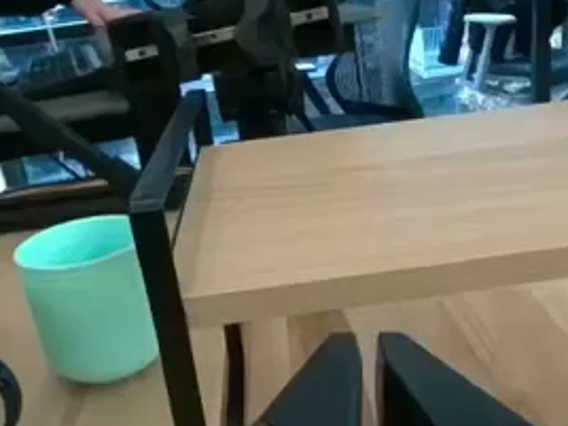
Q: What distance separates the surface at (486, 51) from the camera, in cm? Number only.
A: 325
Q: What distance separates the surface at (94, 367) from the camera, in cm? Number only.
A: 44
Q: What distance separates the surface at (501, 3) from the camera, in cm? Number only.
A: 320
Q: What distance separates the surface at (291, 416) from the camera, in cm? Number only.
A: 7
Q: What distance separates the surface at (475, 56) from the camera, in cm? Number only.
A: 331
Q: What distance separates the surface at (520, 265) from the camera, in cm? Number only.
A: 23
